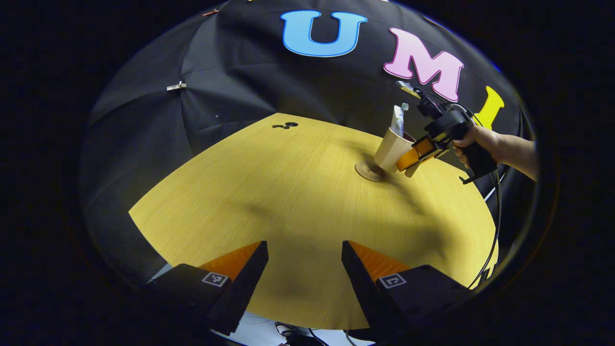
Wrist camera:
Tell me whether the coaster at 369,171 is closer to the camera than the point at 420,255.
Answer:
No
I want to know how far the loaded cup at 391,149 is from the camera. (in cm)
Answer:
31.2cm
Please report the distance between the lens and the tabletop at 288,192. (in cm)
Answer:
30.0cm
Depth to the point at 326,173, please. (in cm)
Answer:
36.8cm
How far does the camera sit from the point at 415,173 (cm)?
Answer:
42.8cm
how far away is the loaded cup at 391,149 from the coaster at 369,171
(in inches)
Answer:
4.2in
